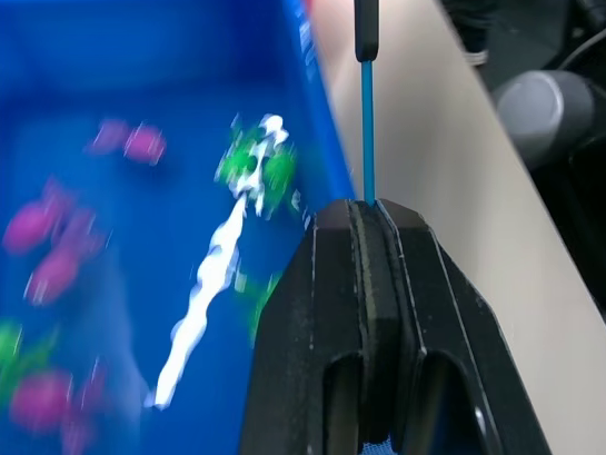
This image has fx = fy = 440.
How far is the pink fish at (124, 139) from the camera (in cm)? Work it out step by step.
Real size ≈ 3.6 cm
Edges: (98, 134), (164, 147)
Size in the image = √((164 - 98)² + (147 - 134)²) = 67 px
Distance from the camera = focal length × real size / size in the image = 440 × 3.6 / 67 = 23.6 cm
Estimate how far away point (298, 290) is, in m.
0.064
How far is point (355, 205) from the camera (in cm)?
8.3
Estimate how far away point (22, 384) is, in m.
0.166
